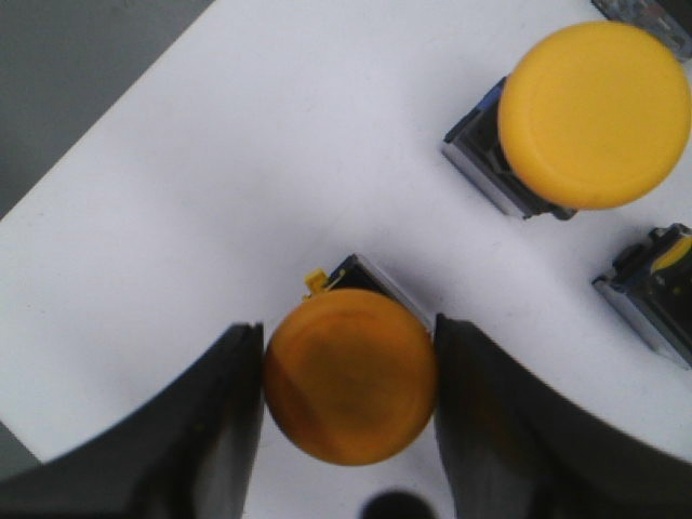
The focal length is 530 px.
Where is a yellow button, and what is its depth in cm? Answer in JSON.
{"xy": [348, 374], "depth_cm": 11.2}
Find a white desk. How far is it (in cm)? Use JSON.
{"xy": [216, 195], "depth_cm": 18.8}
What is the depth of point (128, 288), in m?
0.190
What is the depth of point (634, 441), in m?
0.075
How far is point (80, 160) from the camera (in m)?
0.189
